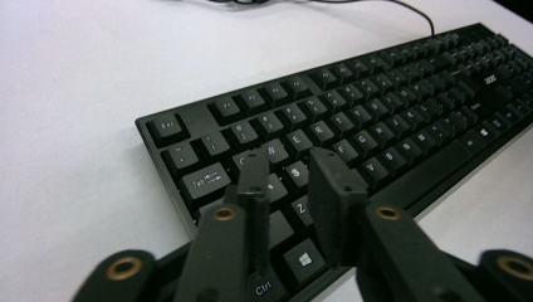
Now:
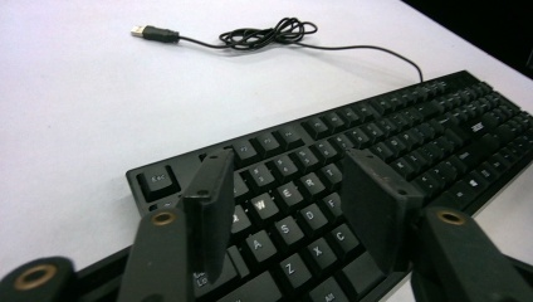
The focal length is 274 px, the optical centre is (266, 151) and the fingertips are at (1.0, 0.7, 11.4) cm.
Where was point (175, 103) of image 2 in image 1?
[180, 57]
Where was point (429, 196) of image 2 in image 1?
[437, 146]
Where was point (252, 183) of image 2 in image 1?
[261, 129]
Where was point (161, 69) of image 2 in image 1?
[164, 24]
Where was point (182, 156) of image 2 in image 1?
[190, 106]
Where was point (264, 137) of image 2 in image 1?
[272, 87]
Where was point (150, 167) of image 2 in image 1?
[159, 116]
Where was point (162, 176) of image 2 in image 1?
[171, 123]
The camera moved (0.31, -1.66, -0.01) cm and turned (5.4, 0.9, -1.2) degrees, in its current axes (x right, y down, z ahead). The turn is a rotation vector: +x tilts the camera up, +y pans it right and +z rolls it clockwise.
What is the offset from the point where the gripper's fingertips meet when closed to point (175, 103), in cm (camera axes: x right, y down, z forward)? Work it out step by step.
Match in image 1: (180, 57)
Lens distortion: small
Corrected for the turn = (180, 57) rotated by (-5.4, -0.9, 1.2) degrees = (179, 83)
Parallax in y = 83 - 103 = -20 px
Pixels from centre = 83 - 151 = -68 px
Depth = (focal length × move down - pixels from centre × move ahead) / parallax = (274 × (-1.66) - (-68) × (-0.01)) / (-20) = (-454.84 - 0.68) / (-20) = -455.52 / (-20) = 22.8 cm
Right of the camera = (x - centre x) × depth / focal length = (175 - 266) × 22.8 / 274 = -7.6 cm
Down from the camera = (y - centre y) × depth / focal length = (103 - 151) × 22.8 / 274 = -4.0 cm
From the fingertips = (right, down, depth) - fingertips = (-7.6, -4.0, 22.8) - (1.0, 0.7, 11.4) = (-8.6, -4.7, 11.4) cm
Is that point where the fingertips would close? no
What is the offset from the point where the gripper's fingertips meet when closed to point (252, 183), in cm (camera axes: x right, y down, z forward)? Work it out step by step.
Match in image 1: (261, 129)
Lens distortion: small
Corrected for the turn = (261, 129) rotated by (-5.4, -0.9, 1.2) degrees = (257, 155)
Parallax in y = 155 - 183 = -28 px
Pixels from centre = 155 - 151 = 4 px
Depth = (focal length × move down - pixels from centre × move ahead) / parallax = (274 × (-1.66) - 4 × (-0.01)) / (-28) = (-454.84 - (-0.04)) / (-28) = -454.8 / (-28) = 16.2 cm
Right of the camera = (x - centre x) × depth / focal length = (252 - 266) × 16.2 / 274 = -0.8 cm
Down from the camera = (y - centre y) × depth / focal length = (183 - 151) × 16.2 / 274 = 1.9 cm
From the fingertips = (right, down, depth) - fingertips = (-0.8, 1.9, 16.2) - (1.0, 0.7, 11.4) = (-1.8, 1.2, 4.8) cm
Is that point where the fingertips would close? no
